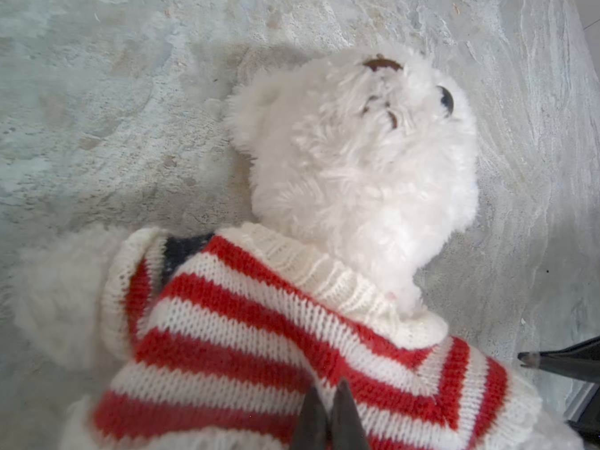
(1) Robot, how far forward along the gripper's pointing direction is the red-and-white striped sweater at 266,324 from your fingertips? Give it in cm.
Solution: 1.3cm
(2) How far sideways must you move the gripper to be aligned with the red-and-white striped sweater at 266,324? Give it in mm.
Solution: left 19mm
